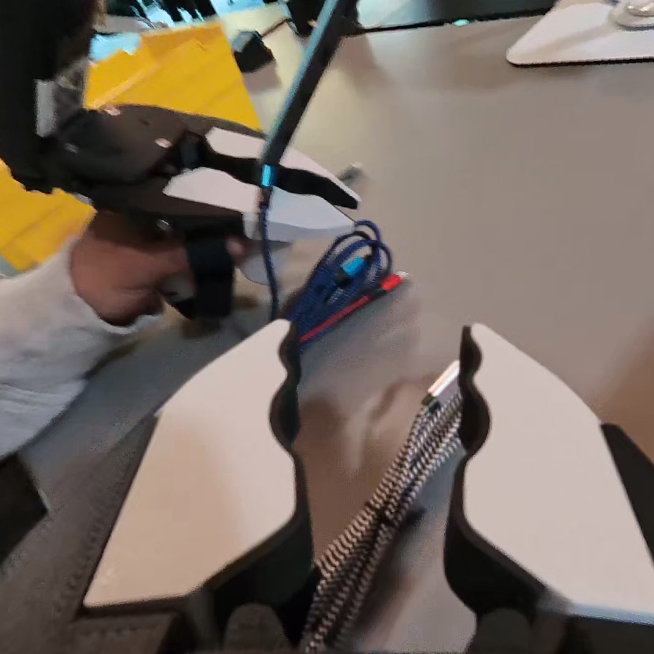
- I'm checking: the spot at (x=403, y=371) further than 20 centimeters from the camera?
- Yes
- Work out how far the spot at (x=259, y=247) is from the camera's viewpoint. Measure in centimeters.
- I'd say 28 centimeters.
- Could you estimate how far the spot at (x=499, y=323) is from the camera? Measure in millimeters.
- 240 millimeters.
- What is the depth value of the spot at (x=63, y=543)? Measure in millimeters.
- Maybe 72 millimeters.
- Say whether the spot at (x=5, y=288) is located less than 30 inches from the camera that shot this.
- Yes
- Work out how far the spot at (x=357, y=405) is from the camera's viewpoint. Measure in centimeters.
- Roughly 24 centimeters from the viewpoint.
